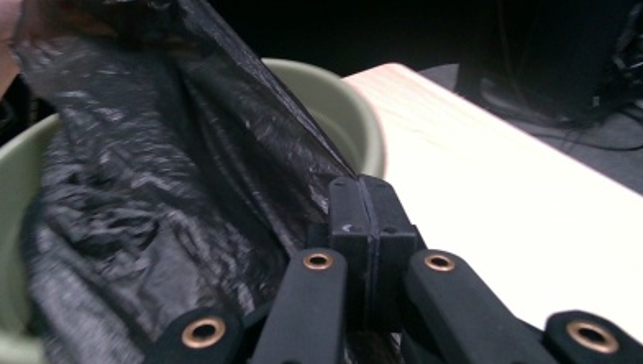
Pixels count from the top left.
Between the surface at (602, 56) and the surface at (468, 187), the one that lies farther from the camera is the surface at (602, 56).
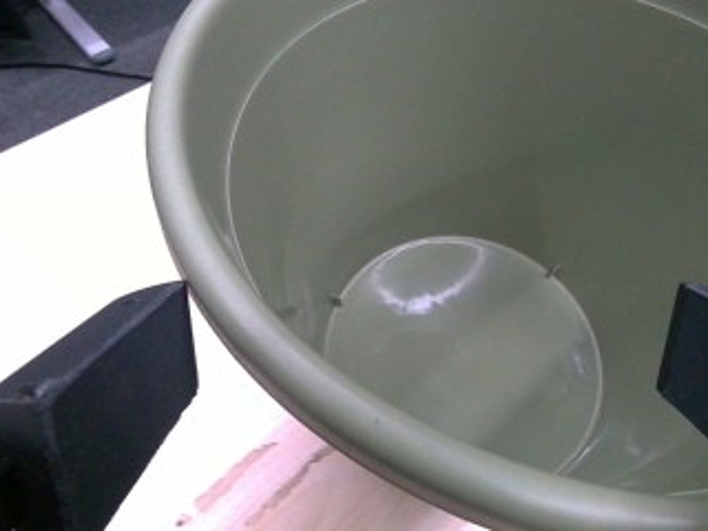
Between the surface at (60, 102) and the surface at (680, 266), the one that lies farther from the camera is the surface at (60, 102).
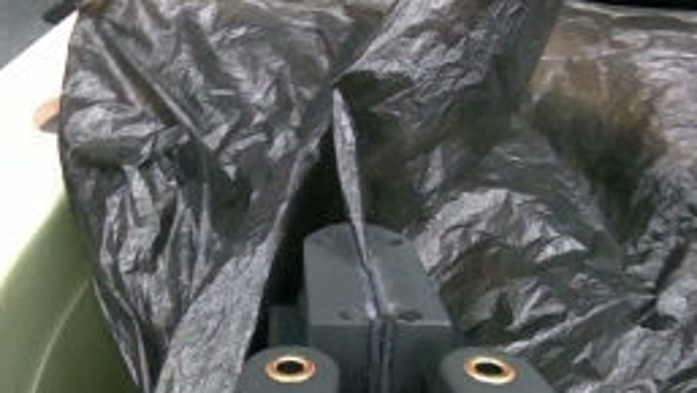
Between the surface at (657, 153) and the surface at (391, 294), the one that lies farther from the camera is the surface at (657, 153).
